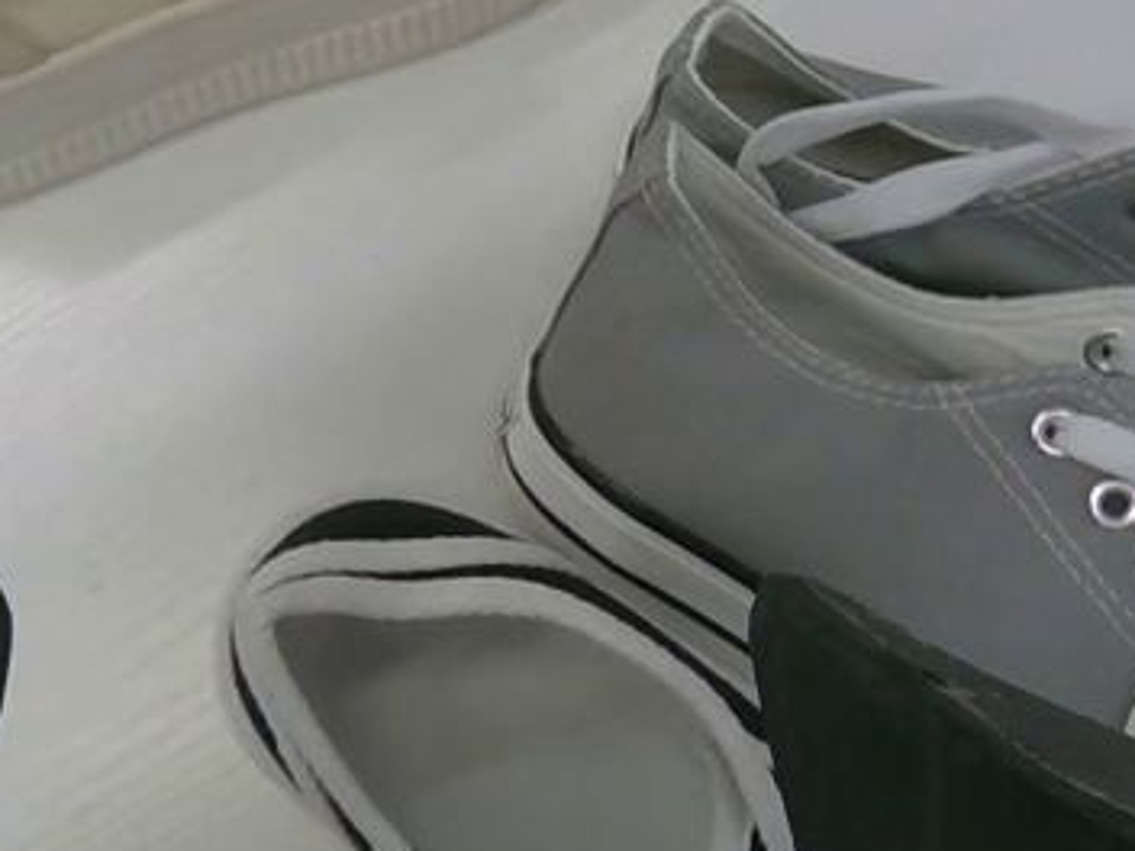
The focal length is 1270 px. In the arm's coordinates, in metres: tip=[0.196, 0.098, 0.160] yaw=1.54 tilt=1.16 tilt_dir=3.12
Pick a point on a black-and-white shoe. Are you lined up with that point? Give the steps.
Black-and-white shoe: at (472, 762)
Spot straight below the gripper: (400, 716)
Error right in the image ≈ 0.016 m
Error up in the image ≈ -0.010 m
Image right, in the arm's axes = (cos(yaw), sin(yaw)) = (cos(1.54), sin(1.54)) = (0.031, 1.000)
Image up, in the arm's axes = (-sin(yaw), cos(yaw)) = (-1.000, 0.031)
Move = error right × image right + error up × image up = 0.016 × (0.031, 1.000) + (-0.010) × (-1.000, 0.031) = (0.010, 0.016) m
Target = tip + move = (0.196, 0.098) + (0.010, 0.016) = (0.206, 0.114) m
Distance to move = √(0.010² + 0.016²) = 0.019 m
Lined up (within 0.02 m)? 0.019 < 0.02, so yes
